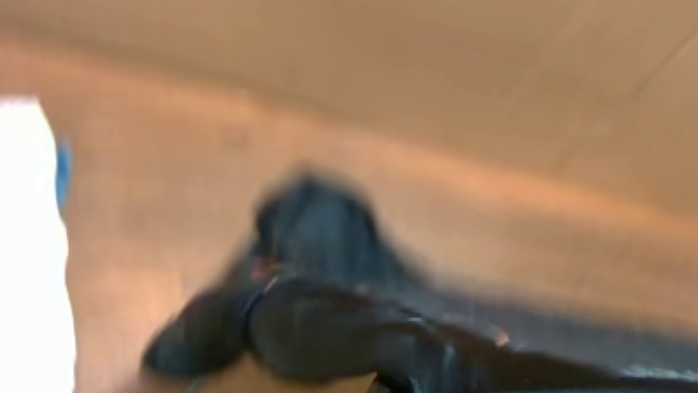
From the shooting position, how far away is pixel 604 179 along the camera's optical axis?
2.632ft

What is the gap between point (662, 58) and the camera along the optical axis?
0.601 m

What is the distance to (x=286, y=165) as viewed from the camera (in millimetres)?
684

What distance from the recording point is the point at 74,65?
67.5cm

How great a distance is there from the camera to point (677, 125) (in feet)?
2.262

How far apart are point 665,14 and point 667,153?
9.98 inches

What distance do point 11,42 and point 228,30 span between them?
23.8 centimetres

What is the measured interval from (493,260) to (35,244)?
18.80 inches

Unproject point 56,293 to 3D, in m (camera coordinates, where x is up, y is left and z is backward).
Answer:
(-0.072, 0.215, -0.456)

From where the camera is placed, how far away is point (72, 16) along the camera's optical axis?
2.136 feet

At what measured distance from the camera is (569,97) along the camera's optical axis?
26.31 inches

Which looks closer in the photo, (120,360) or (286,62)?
(120,360)

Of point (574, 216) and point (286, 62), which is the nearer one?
point (286, 62)

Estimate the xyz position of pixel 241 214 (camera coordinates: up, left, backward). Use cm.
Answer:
(-1.9, 11.3, -63.5)

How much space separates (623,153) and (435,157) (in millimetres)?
263

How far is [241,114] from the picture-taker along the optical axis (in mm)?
704

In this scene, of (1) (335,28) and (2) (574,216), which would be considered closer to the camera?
(1) (335,28)

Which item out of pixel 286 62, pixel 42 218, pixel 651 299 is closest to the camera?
pixel 42 218

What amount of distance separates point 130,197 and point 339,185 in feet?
0.736

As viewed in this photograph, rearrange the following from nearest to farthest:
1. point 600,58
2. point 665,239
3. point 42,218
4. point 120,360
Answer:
point 42,218 → point 120,360 → point 600,58 → point 665,239

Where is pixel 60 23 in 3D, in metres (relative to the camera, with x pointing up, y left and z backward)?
(0.190, 0.313, -0.661)

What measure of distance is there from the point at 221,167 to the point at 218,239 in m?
0.089

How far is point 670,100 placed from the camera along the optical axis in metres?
0.655
